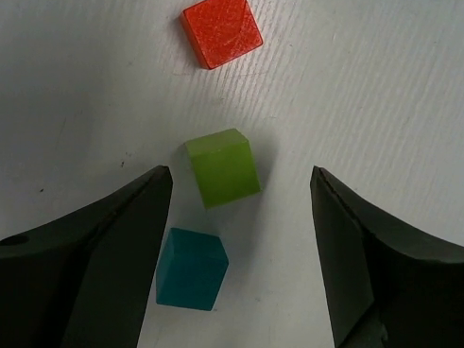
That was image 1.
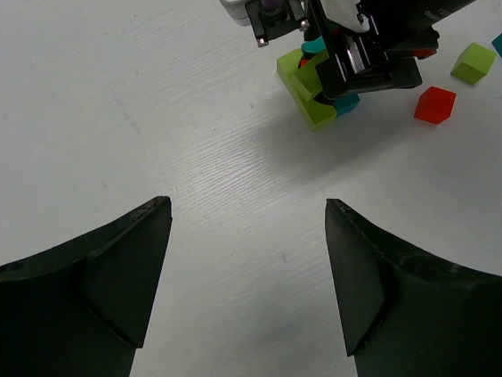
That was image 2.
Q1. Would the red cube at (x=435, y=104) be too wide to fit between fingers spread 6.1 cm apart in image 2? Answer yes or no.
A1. no

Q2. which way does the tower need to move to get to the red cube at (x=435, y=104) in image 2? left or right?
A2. right

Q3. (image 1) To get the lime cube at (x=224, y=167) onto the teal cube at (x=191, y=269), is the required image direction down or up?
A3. down

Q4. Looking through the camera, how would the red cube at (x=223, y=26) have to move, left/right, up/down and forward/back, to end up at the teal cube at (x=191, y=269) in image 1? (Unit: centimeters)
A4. left: 1.5 cm, down: 9.8 cm and forward: 1.7 cm

